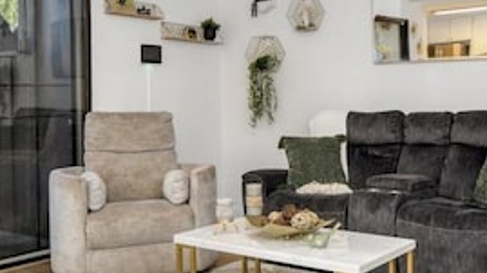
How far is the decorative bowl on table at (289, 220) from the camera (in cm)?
286.1
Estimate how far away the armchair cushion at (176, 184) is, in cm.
403.9
